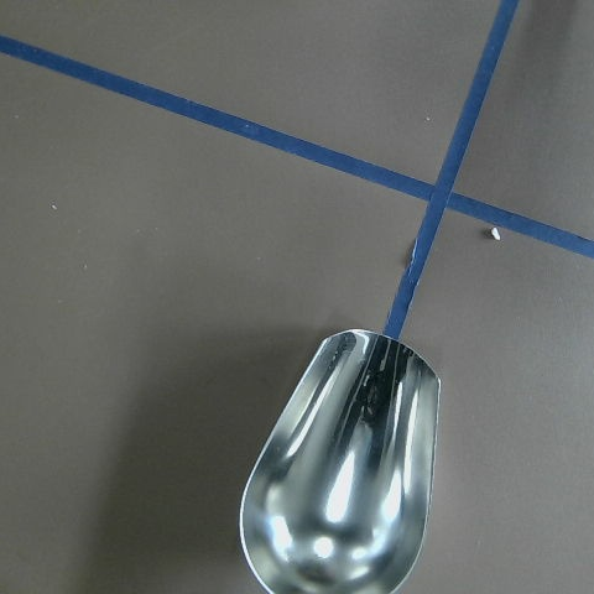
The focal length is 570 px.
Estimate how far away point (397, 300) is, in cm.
34.2
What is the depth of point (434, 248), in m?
0.343
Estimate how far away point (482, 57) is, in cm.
34.5
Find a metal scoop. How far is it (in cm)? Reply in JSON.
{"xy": [333, 512], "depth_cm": 31.3}
